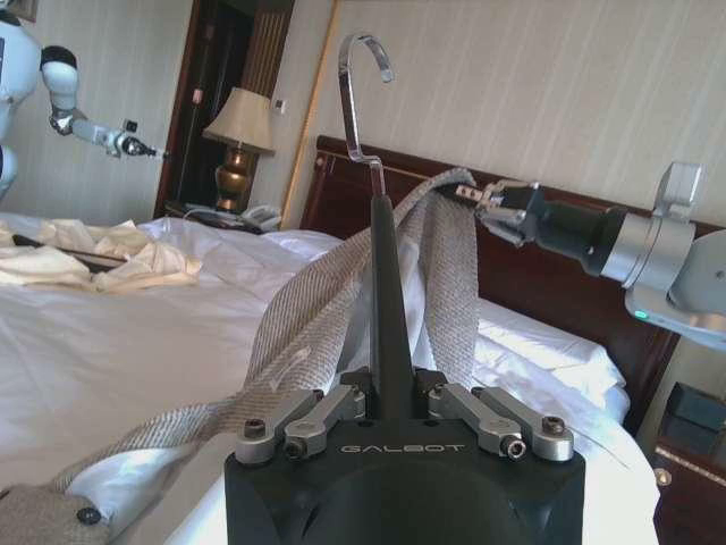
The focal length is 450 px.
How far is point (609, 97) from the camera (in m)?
1.74
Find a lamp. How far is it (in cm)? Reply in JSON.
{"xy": [241, 125], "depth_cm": 257.8}
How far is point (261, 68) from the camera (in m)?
2.93
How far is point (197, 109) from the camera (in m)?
3.62
